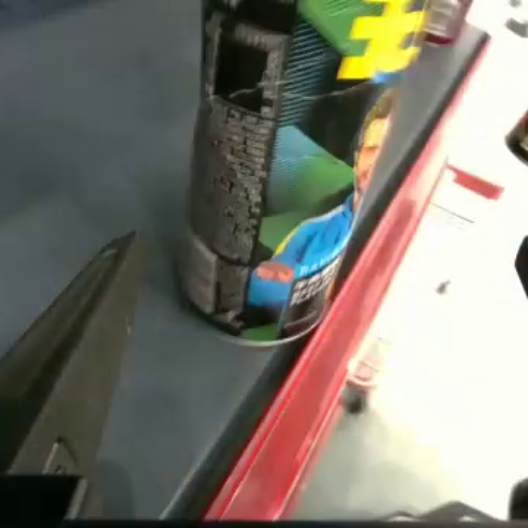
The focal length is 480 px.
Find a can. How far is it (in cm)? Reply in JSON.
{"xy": [297, 79], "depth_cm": 13.5}
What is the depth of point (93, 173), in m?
0.257
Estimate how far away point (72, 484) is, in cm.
6.4
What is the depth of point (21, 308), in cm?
19.3
